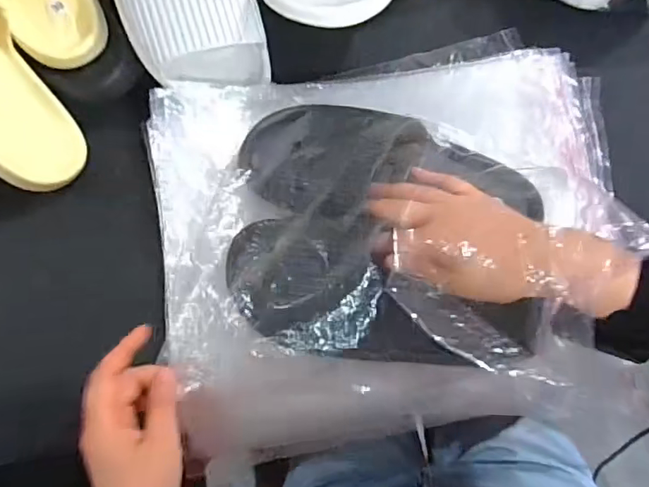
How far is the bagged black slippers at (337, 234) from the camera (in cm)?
39.1
